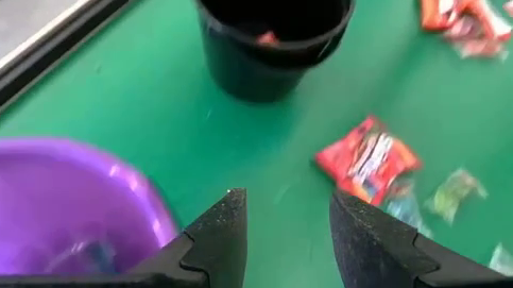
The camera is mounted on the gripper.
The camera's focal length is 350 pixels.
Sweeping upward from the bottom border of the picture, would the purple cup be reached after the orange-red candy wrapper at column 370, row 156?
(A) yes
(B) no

(B)

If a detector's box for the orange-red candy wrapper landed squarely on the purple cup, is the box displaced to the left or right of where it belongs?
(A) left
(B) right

(A)

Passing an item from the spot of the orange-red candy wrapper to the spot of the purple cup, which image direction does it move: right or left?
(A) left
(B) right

(A)

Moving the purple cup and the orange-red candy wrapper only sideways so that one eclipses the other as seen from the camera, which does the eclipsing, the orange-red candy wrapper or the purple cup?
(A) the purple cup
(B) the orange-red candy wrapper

(A)

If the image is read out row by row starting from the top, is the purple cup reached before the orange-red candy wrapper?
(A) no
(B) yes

(A)

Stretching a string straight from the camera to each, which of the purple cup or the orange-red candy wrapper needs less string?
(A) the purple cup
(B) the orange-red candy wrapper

(A)

